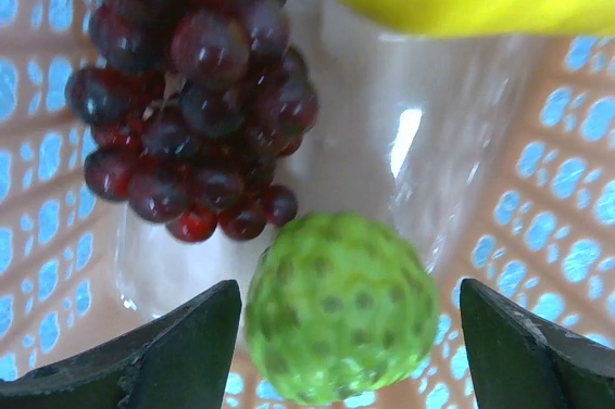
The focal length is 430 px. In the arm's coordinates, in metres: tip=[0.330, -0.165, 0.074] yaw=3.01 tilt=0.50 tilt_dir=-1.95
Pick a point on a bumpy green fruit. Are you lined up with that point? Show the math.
Bumpy green fruit: pixel (339, 308)
Spot straight below the gripper: (347, 287)
Offset right in the picture ≈ -0.004 m
Offset up in the picture ≈ -0.001 m
Picture right, in the arm's axes = (cos(yaw), sin(yaw)) = (cos(3.01), sin(3.01)) = (-0.991, 0.131)
Picture up, in the arm's axes = (-sin(yaw), cos(yaw)) = (-0.131, -0.991)
Move = offset right × picture right + offset up × picture up = -0.004 × (-0.991, 0.131) + (-0.001) × (-0.131, -0.991) = (0.004, 0.000) m
Goal = tip + move = (0.330, -0.165) + (0.004, 0.000) = (0.334, -0.165) m
Length of the move = √(0.004² + 0.000²) = 0.004 m
Lined up (within 0.02 m)? 0.004 < 0.02, so yes
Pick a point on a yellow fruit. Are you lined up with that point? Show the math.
Yellow fruit: pixel (489, 0)
Spot straight below the gripper: (347, 287)
Offset right in the picture ≈ 0.040 m
Offset up in the picture ≈ 0.089 m
Picture right, in the arm's axes = (cos(yaw), sin(yaw)) = (cos(3.01), sin(3.01)) = (-0.991, 0.131)
Picture up, in the arm's axes = (-sin(yaw), cos(yaw)) = (-0.131, -0.991)
Move = offset right × picture right + offset up × picture up = 0.040 × (-0.991, 0.131) + 0.089 × (-0.131, -0.991) = (-0.051, -0.083) m
Goal = tip + move = (0.330, -0.165) + (-0.051, -0.083) = (0.279, -0.248) m
Length of the move = √((-0.051)² + (-0.083)²) = 0.097 m
Lined up (within 0.02 m)? 0.097 ≥ 0.02, so no
